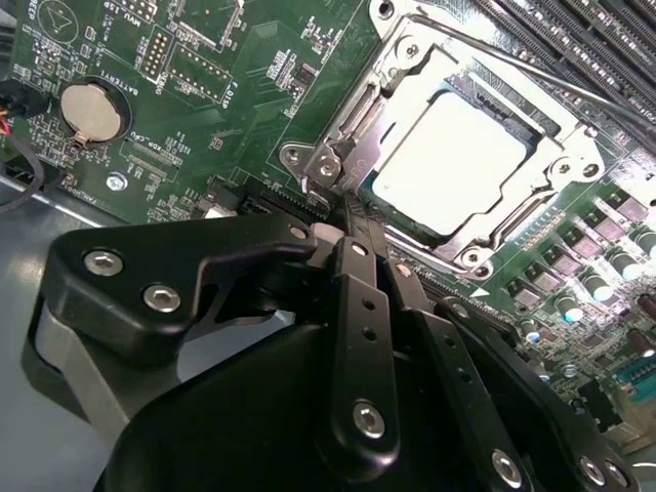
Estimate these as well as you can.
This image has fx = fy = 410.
Need to know how much deeper pixel [201, 104] is than pixel [363, 311].
5.1 cm
Identify whichever of pixel [465, 145] and pixel [618, 347] lies farther from the camera.
pixel [618, 347]
How far are pixel [491, 469] and pixel [465, 145] from each other?
10.3 cm
Does the camera see pixel [410, 172] at a greater distance than pixel [491, 469]?
yes
Depth of pixel [264, 292] from the viewer?
10.7 cm
